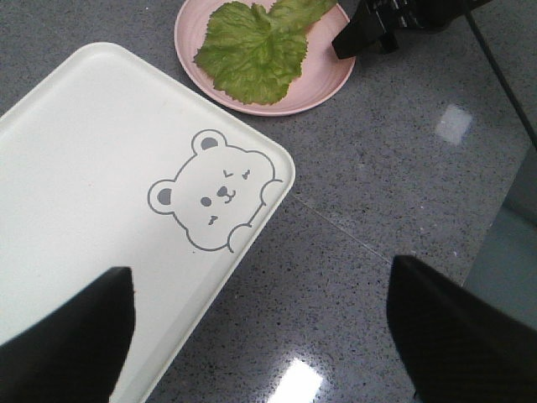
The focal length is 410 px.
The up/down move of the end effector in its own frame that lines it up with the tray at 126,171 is 2.5 in down.
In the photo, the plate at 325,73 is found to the right of the gripper.
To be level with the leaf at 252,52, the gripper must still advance 14.6 in.
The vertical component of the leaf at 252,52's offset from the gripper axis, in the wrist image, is 1.5 in up.
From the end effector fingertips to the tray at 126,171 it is 12.2 in.
